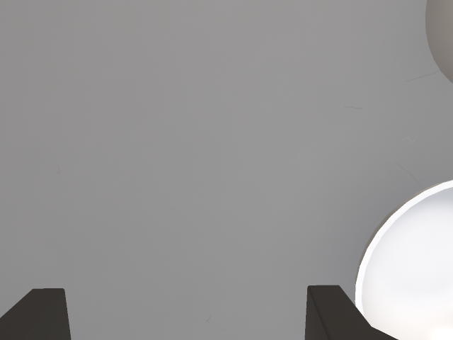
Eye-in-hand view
What three-part shift, in the hand's frame, reaches the surface at 141,31? Give it in millimetres.

24 mm to the left, 80 mm up and 74 mm forward in the gripper frame.

Is the surface at 298,86 left or right of the gripper, and by how much? Give it in millimetres.

My estimate is 42 mm to the right.

Along the approach vector, what's the offset from the TCP to the bowl at 410,268? Give it in millimetres.

Roughly 82 mm.

The bowl at 410,268 is on the left or the right of the end effector?

Right, I think.

